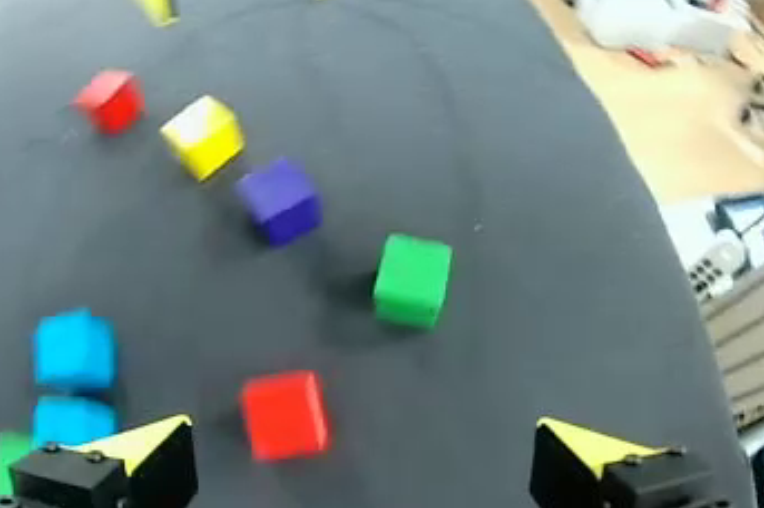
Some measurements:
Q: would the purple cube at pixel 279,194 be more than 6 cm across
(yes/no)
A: no
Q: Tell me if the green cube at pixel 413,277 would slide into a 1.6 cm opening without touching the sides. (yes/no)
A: no
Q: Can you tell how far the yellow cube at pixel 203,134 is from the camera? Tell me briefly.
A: The yellow cube at pixel 203,134 sits about 25 cm away.
